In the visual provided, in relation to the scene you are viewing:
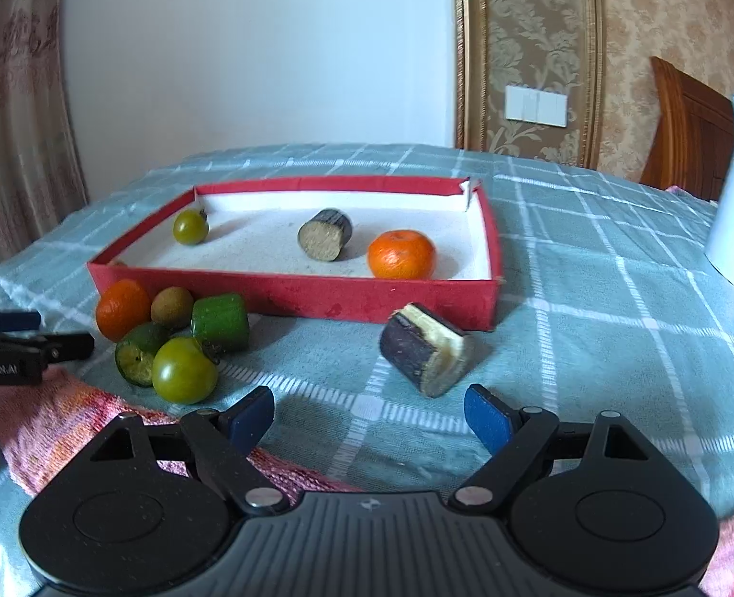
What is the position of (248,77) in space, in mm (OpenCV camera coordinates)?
(-319, -594, 796)

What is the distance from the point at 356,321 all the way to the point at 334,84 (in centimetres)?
82.8

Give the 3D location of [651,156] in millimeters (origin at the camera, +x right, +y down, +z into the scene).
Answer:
(850, -431, 760)

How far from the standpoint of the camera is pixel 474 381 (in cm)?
17.1

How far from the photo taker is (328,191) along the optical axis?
0.36 m

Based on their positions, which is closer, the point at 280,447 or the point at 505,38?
the point at 280,447

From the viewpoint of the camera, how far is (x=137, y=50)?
0.71m

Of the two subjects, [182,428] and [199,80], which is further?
[199,80]

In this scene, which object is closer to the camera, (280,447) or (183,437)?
(183,437)

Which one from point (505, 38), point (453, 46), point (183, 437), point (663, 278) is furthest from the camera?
point (453, 46)

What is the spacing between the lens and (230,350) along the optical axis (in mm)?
191

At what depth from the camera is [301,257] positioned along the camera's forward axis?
0.922 feet

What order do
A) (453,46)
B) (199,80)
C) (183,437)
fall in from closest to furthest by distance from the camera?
(183,437)
(453,46)
(199,80)

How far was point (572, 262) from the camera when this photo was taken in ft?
0.88

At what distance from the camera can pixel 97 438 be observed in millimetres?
65

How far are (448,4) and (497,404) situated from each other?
0.98 meters

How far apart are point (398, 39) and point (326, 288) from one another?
0.85 meters

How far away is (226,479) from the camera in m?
0.06

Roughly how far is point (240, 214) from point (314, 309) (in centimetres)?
21.0

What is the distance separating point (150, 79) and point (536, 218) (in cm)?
108.8

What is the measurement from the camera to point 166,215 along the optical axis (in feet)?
1.09

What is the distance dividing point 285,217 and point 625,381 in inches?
12.64

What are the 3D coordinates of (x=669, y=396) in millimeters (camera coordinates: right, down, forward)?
(173, 55, 145)
